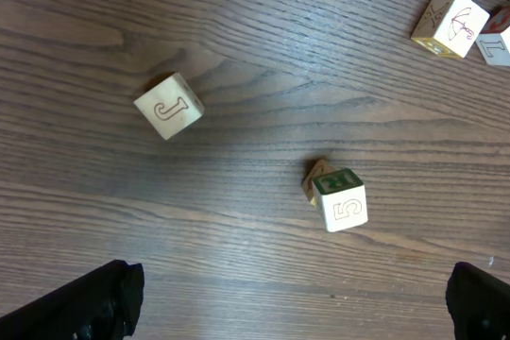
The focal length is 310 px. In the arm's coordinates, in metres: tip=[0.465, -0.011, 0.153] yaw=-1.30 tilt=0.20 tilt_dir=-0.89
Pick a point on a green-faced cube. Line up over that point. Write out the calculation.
Green-faced cube: at (340, 194)
Going straight down, the gripper lands at: (245, 140)
Gap right in the picture ≈ 0.057 m
Gap up in the picture ≈ -0.022 m
Picture right, in the arm's axes = (cos(yaw), sin(yaw)) = (cos(-1.30), sin(-1.30)) = (0.267, -0.964)
Picture up, in the arm's axes = (-sin(yaw), cos(yaw)) = (0.964, 0.267)
Move = gap right × picture right + gap up × picture up = 0.057 × (0.267, -0.964) + (-0.022) × (0.964, 0.267) = (-0.006, -0.061) m
Goal = tip + move = (0.465, -0.011) + (-0.006, -0.061) = (0.459, -0.072) m
Length of the move = √((-0.006)² + (-0.061)²) = 0.061 m
Lined up before moving (within 0.02 m)? 0.061 ≥ 0.02, so no
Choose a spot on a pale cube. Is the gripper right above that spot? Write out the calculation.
Pale cube: at (450, 24)
Going straight down, the gripper lands at: (245, 140)
Gap right in the picture ≈ 0.135 m
Gap up in the picture ≈ 0.083 m
Picture right, in the arm's axes = (cos(yaw), sin(yaw)) = (cos(-1.30), sin(-1.30)) = (0.267, -0.964)
Picture up, in the arm's axes = (-sin(yaw), cos(yaw)) = (0.964, 0.267)
Move = gap right × picture right + gap up × picture up = 0.135 × (0.267, -0.964) + 0.083 × (0.964, 0.267) = (0.116, -0.108) m
Goal = tip + move = (0.465, -0.011) + (0.116, -0.108) = (0.581, -0.119) m
Length of the move = √(0.116² + (-0.108)²) = 0.158 m
Lined up (within 0.02 m)? 0.158 ≥ 0.02, so no
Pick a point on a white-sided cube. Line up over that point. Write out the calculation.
White-sided cube: at (172, 108)
Going straight down, the gripper lands at: (245, 140)
Gap right in the picture ≈ -0.047 m
Gap up in the picture ≈ 0.032 m
Picture right, in the arm's axes = (cos(yaw), sin(yaw)) = (cos(-1.30), sin(-1.30)) = (0.267, -0.964)
Picture up, in the arm's axes = (-sin(yaw), cos(yaw)) = (0.964, 0.267)
Move = gap right × picture right + gap up × picture up = -0.047 × (0.267, -0.964) + 0.032 × (0.964, 0.267) = (0.018, 0.054) m
Goal = tip + move = (0.465, -0.011) + (0.018, 0.054) = (0.483, 0.043) m
Length of the move = √(0.018² + 0.054²) = 0.057 m
Lined up before moving (within 0.02 m)? 0.057 ≥ 0.02, so no
